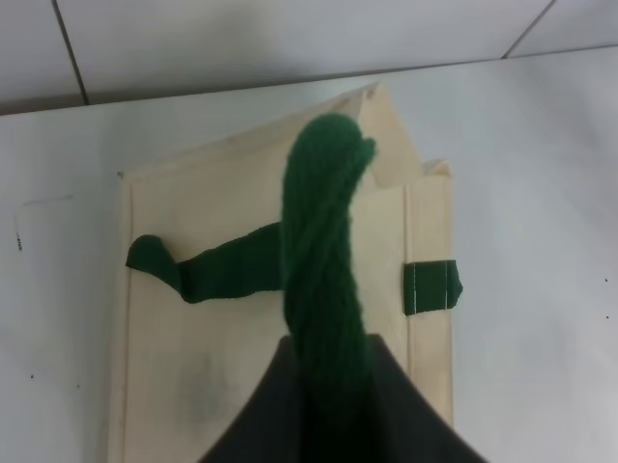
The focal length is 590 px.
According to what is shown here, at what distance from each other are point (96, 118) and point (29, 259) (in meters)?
0.132

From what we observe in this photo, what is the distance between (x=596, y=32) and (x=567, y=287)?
0.262 meters

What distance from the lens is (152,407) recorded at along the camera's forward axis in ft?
1.430

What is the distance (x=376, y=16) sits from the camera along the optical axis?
19.34 inches

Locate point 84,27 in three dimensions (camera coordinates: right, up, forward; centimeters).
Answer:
(-16.2, 14.5, 42.9)

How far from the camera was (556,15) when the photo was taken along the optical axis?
0.549m

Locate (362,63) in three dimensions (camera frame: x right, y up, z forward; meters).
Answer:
(0.052, 0.156, 0.558)

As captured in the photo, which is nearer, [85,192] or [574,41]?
[85,192]

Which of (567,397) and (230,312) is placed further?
(567,397)

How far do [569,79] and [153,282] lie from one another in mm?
463

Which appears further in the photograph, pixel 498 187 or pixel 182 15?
pixel 498 187

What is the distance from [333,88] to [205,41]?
0.137m

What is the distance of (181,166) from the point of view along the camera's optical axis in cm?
47.5

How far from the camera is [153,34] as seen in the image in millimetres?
453

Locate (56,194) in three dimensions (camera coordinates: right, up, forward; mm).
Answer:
(-207, 28, 487)

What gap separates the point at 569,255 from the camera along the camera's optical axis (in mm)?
555

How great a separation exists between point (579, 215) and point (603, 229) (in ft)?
0.084

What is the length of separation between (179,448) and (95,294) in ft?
0.454

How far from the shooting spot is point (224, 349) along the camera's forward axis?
1.385 ft

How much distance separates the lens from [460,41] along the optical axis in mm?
560

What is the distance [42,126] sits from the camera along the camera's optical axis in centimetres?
50.0
